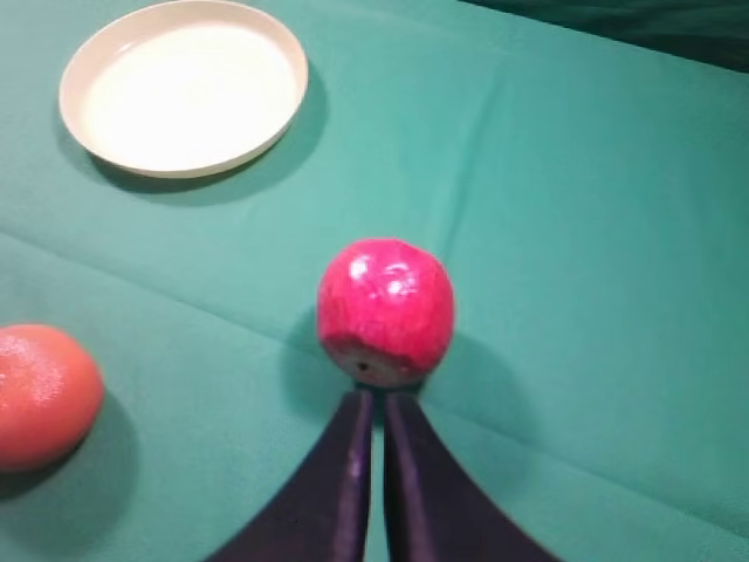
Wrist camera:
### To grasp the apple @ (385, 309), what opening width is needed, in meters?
0.072 meters

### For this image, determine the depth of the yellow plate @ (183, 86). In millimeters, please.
456 millimeters

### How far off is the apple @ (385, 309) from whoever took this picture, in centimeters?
28.1 centimeters

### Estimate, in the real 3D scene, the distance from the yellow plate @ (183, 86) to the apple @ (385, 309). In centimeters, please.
28.6 centimeters

